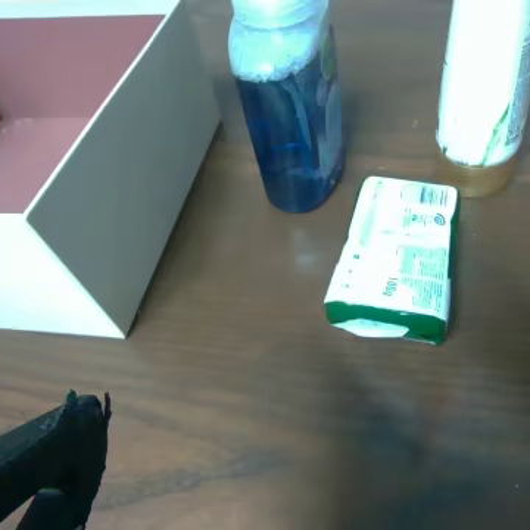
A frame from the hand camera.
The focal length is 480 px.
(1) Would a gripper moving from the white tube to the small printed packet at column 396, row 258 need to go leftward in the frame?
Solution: Yes
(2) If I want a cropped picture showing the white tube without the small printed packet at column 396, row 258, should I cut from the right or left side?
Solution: Left
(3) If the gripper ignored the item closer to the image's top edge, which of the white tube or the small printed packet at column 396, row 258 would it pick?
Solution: The small printed packet
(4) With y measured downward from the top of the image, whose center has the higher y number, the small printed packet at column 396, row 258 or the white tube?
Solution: The small printed packet
